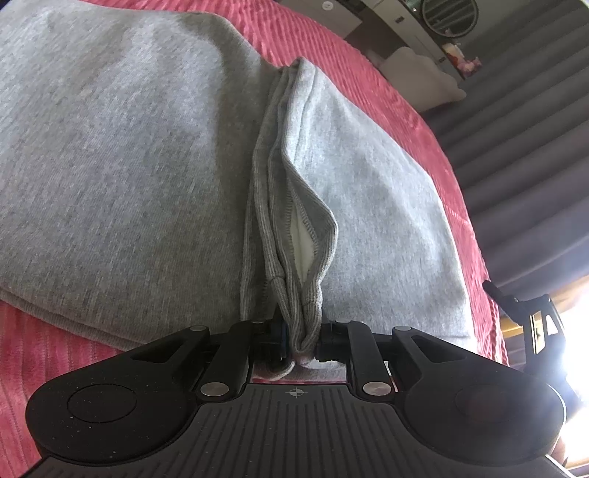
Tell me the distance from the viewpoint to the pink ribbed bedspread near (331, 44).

Roughly 16.4 in.

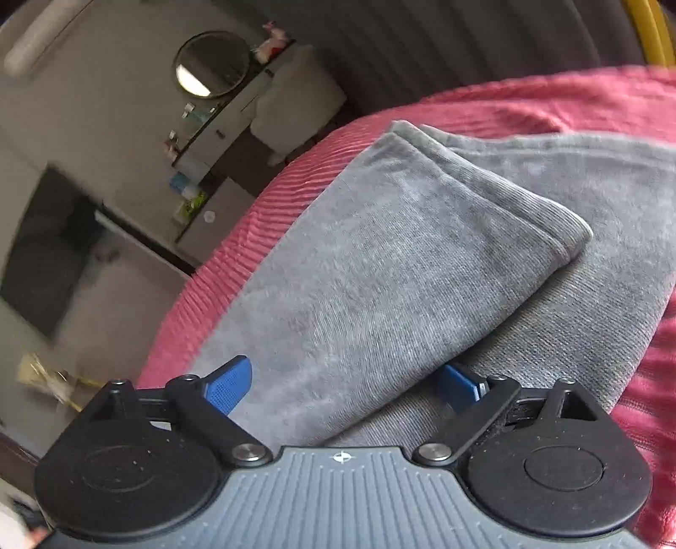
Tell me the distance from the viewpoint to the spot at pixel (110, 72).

Roughly 44.8 in.

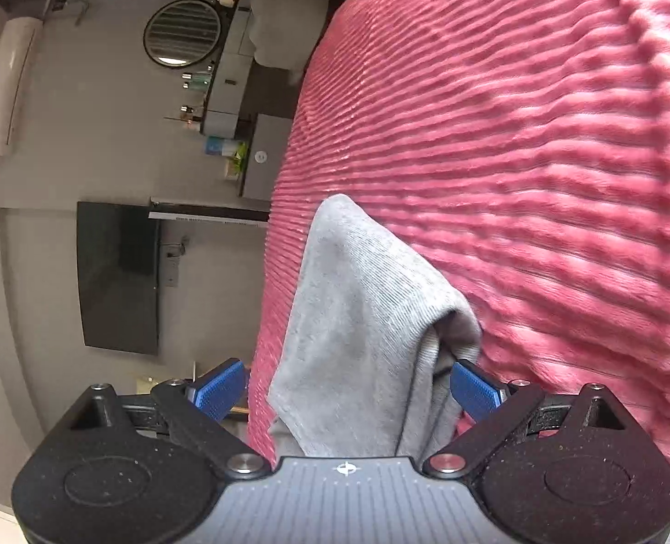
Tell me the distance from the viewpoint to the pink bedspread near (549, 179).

Roughly 5.5 in.

